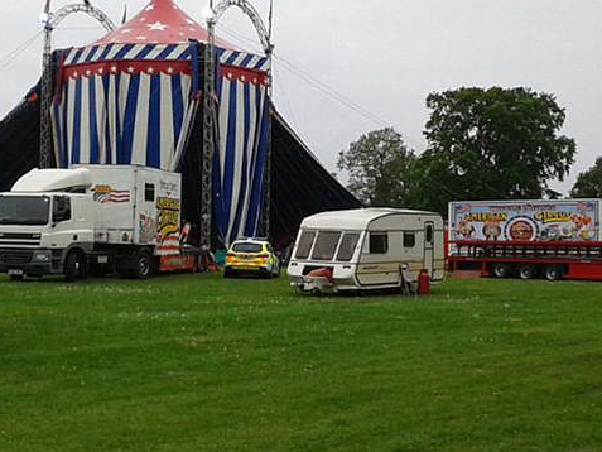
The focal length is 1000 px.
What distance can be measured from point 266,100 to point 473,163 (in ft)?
92.8

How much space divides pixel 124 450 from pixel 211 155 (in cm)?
3296

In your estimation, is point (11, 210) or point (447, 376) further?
point (11, 210)

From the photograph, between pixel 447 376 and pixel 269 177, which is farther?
pixel 269 177

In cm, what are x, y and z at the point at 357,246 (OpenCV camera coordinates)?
(143, 52, 2512)

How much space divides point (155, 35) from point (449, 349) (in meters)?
32.3

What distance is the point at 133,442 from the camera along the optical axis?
835cm

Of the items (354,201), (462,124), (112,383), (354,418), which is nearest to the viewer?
(354,418)

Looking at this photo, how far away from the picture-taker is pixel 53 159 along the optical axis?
145ft

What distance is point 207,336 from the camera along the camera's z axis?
15097 mm

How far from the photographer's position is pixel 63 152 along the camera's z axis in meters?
43.3

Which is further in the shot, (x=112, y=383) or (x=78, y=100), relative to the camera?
(x=78, y=100)

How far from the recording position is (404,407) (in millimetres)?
9931

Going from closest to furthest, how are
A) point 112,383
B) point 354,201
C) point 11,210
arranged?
point 112,383
point 11,210
point 354,201

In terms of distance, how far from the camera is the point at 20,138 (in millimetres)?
44267

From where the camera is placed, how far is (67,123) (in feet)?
141

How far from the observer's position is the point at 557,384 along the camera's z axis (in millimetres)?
11313

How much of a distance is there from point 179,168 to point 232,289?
15965 mm

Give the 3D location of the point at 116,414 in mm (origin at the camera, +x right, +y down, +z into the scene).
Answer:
(-1743, 1785, 9437)

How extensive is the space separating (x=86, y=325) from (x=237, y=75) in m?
28.2

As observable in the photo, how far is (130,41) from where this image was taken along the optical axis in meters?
43.1

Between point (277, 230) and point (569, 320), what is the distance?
29922mm

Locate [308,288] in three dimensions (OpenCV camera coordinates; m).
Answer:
(0.19, 1.57, 25.03)
